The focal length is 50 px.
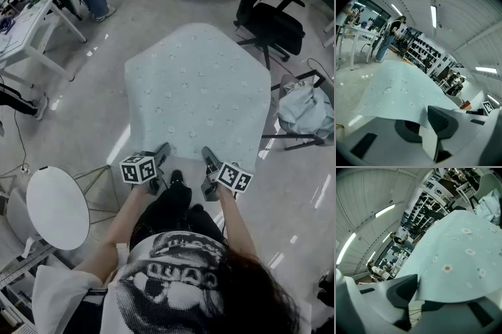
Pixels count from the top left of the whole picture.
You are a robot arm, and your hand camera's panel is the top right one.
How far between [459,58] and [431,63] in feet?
7.198

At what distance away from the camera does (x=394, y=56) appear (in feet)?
8.859

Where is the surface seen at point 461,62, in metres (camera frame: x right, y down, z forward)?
(3.016, -1.482, 2.623)

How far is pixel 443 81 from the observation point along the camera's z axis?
2601mm

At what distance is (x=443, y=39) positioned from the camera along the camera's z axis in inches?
95.58

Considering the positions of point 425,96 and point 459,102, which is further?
point 459,102

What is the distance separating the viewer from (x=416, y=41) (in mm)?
2643

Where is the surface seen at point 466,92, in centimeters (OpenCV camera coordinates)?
(412.4, 89.1, 307.4)

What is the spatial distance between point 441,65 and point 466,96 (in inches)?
160.72

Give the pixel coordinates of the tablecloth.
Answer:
(398, 94)

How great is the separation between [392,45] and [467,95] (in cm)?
841.9

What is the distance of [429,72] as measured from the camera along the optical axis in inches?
139.95

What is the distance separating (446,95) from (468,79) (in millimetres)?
4967

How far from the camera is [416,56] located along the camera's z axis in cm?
300.5

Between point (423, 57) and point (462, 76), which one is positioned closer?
point (423, 57)

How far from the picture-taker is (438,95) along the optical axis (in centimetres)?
35.3

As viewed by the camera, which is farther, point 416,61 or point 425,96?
point 416,61

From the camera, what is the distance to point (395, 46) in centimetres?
437.7
